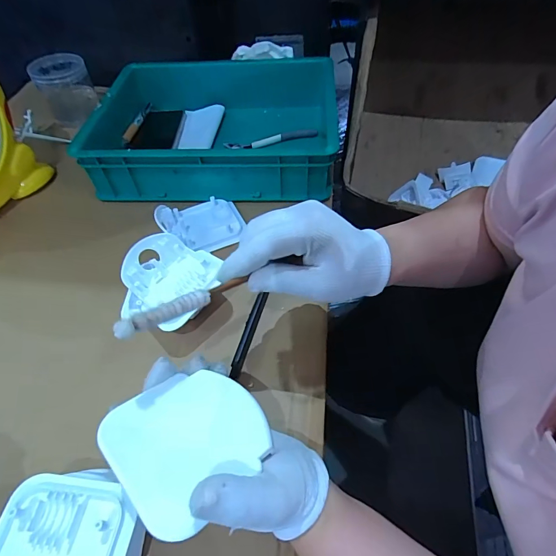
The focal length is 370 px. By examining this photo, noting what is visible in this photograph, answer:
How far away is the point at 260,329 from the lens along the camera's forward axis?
1.236ft

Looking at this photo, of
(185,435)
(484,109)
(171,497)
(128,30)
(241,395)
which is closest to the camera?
(171,497)

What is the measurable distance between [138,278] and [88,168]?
19.5 centimetres

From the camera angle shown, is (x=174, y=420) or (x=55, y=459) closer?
(x=174, y=420)

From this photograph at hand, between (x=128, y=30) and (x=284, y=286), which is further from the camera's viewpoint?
(x=128, y=30)

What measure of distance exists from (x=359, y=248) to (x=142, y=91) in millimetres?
510

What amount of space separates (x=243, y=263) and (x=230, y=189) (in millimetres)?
252

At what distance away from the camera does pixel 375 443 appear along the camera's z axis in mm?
824

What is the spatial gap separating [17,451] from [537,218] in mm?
437

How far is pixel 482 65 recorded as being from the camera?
827mm

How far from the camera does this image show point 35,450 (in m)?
0.315

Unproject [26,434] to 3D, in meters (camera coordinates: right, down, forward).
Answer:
(-0.224, 0.139, 0.325)

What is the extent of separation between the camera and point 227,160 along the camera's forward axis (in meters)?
0.447

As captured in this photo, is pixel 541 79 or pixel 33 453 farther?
pixel 541 79

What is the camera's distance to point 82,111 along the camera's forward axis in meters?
0.642

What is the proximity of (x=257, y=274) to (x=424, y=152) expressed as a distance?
757 millimetres

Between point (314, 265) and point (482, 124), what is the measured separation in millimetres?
788

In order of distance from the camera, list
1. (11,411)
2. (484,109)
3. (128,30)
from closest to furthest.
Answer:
1. (11,411)
2. (128,30)
3. (484,109)

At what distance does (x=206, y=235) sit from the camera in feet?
1.511

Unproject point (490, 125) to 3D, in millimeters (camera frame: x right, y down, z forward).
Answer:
(478, -343, 836)

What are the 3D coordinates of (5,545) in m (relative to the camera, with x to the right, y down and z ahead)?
(-0.175, 0.172, 0.236)

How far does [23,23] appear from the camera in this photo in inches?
24.28

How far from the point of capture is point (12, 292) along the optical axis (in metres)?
0.426
